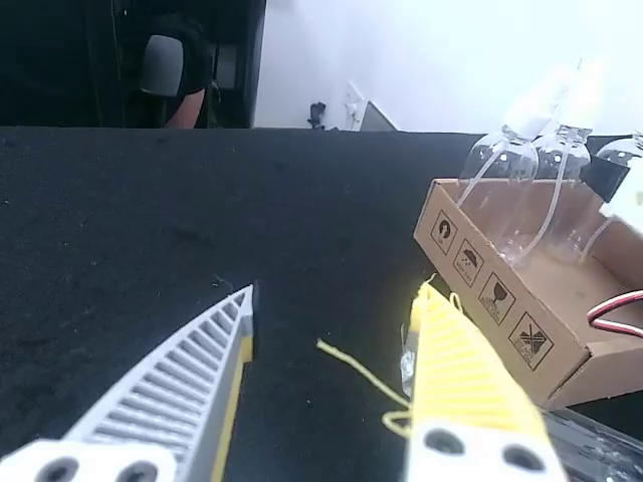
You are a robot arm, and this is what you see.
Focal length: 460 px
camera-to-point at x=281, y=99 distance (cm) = 173.4
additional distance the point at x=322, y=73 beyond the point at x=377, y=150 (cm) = 113.1
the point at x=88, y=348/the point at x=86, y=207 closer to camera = point at x=88, y=348
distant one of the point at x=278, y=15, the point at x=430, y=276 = point at x=278, y=15
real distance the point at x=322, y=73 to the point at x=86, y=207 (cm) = 141.7
